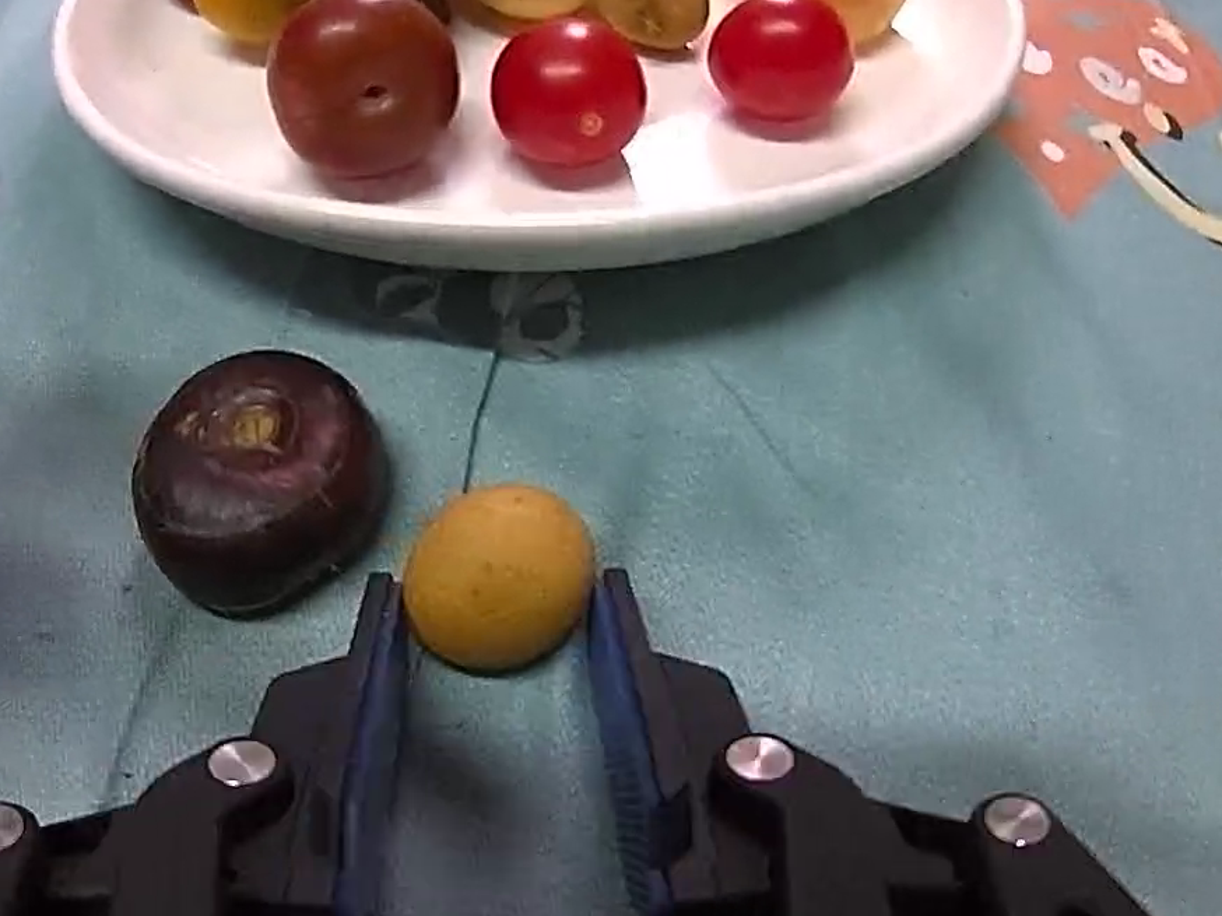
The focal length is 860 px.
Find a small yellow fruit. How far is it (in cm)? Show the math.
Location: (499, 576)
Edges: (443, 660), (554, 494)
Size in the image = √((554 − 443)² + (660 − 494)²) = 200 px
Real size ≈ 2.9 cm
Distance = focal length × real size ÷ size in the image = 860 × 2.9 ÷ 200 = 12.5 cm
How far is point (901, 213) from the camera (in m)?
0.176
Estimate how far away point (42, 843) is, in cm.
6.6
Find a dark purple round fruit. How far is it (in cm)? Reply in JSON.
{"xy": [259, 478], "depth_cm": 12.5}
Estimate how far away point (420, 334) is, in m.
0.162
